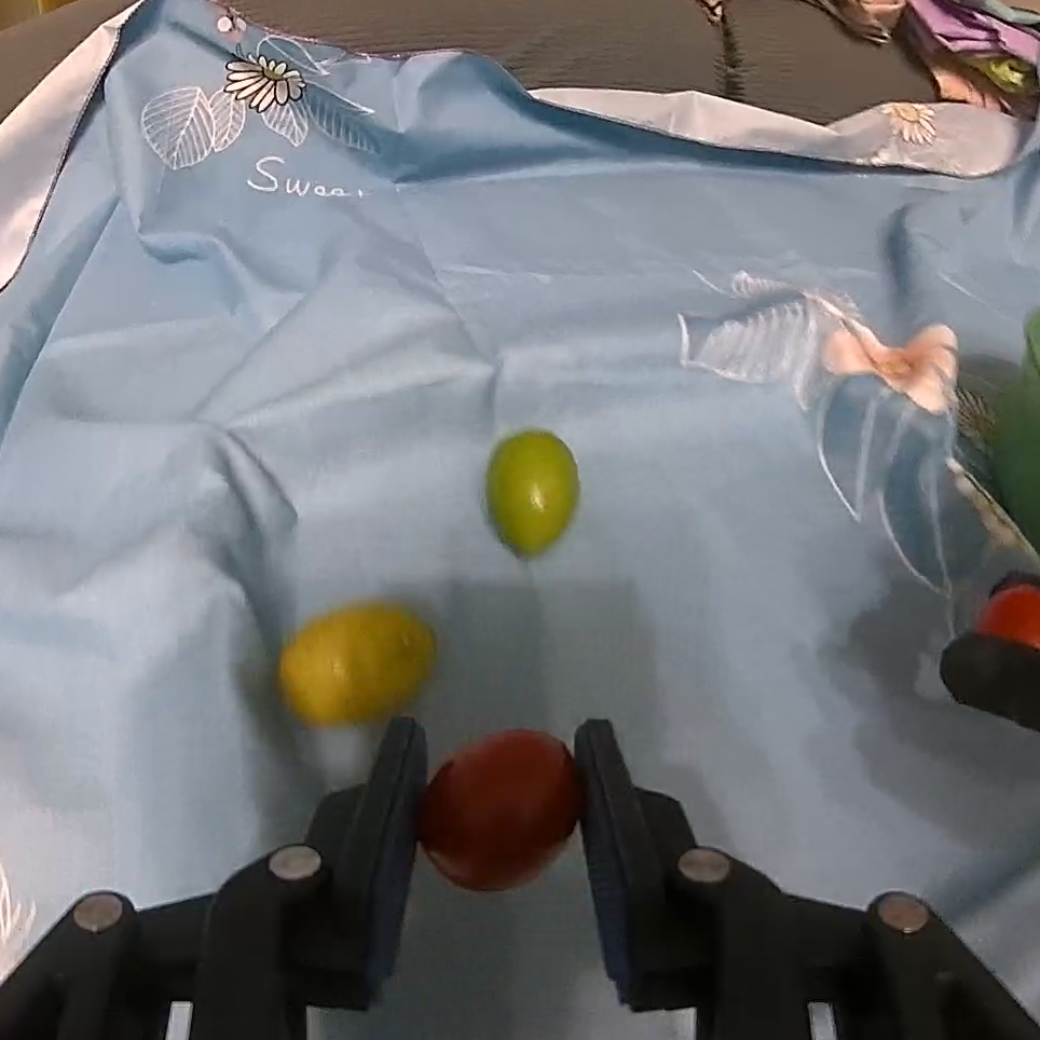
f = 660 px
closest to lens, the grey cushioned sofa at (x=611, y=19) or the dark red round tomato - The dark red round tomato.
less depth (the wrinkled light-blue floral cloth vs the yellow-green oval fruit at (x=355, y=660)) - The yellow-green oval fruit.
the smooth green oval fruit at (x=530, y=493) max extent - 2 in.
